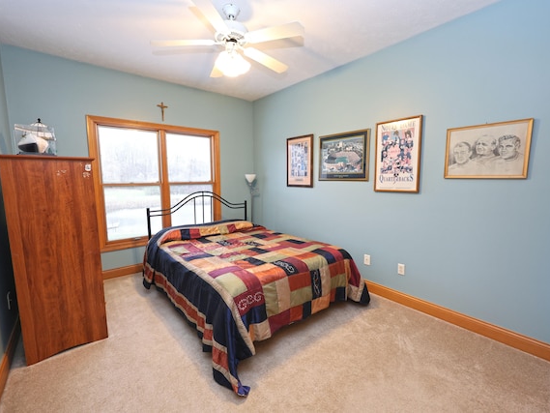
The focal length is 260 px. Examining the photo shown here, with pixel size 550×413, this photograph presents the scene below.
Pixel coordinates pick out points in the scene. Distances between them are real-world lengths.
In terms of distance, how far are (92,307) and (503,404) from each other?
2844 mm

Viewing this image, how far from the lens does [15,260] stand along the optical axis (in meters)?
1.70

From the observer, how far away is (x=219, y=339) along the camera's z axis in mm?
1642

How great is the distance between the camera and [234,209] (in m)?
4.39

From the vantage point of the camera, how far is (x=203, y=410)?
4.76 feet

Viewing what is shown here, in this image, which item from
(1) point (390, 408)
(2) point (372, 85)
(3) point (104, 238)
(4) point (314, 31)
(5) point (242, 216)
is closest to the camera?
(1) point (390, 408)

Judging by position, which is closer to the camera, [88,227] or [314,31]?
[88,227]

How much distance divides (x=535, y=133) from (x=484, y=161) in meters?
0.32

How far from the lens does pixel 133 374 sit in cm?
172

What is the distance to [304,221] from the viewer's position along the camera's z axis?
12.0 ft

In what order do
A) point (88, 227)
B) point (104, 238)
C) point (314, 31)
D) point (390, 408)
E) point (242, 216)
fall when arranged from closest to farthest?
point (390, 408)
point (88, 227)
point (314, 31)
point (104, 238)
point (242, 216)

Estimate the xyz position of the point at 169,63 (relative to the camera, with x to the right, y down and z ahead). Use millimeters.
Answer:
(-1206, -1638, 2923)

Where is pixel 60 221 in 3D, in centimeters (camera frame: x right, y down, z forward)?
(-156, 11, 185)

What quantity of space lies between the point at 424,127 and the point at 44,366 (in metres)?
3.58

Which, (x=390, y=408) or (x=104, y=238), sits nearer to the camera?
(x=390, y=408)

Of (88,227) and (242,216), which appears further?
(242,216)

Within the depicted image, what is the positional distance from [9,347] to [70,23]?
8.54ft

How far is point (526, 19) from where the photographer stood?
71.9 inches

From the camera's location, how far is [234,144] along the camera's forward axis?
168 inches

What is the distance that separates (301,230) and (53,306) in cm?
276

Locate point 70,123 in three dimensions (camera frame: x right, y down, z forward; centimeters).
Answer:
(-233, -95, 290)

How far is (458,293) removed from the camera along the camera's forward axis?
2275 mm

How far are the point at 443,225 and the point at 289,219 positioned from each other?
6.73 ft
